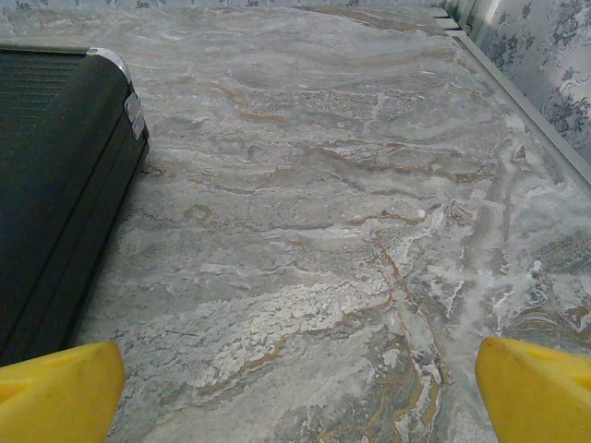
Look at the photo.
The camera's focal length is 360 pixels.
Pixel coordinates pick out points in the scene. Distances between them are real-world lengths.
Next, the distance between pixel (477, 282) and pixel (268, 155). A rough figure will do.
Approx. 14 cm
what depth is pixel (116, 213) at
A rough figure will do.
Approx. 17 cm
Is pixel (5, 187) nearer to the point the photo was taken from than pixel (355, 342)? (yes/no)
Yes
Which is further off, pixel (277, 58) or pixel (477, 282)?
Pixel (277, 58)
